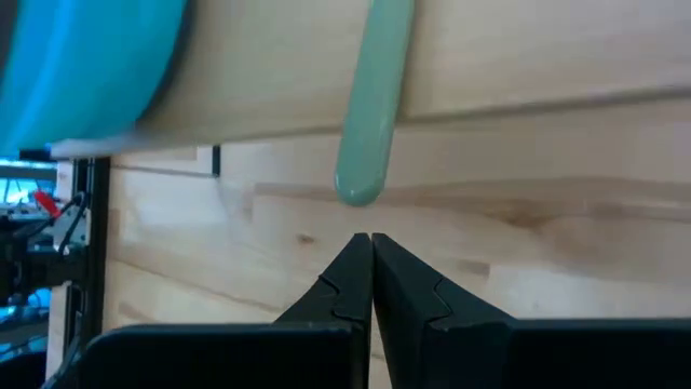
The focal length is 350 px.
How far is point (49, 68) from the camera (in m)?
0.125
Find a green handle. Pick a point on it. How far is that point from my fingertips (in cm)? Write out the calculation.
Where the fingertips would meet: pixel (377, 252), depth ~ 10.9 cm
Green handle: pixel (376, 108), depth ~ 10.2 cm
Forward = object depth - fingertip depth = 10.2 - 10.9 = -0.7 cm
Right of the fingertips ~ -0.1 cm
Down from the fingertips ~ -4.3 cm
Distance = sqrt(forward**2 + right**2 + down**2) = sqrt((-0.7)**2 + (-0.1)**2 + (-4.3)**2) = 4.4 cm
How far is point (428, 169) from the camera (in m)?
0.255
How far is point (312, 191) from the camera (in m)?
0.311
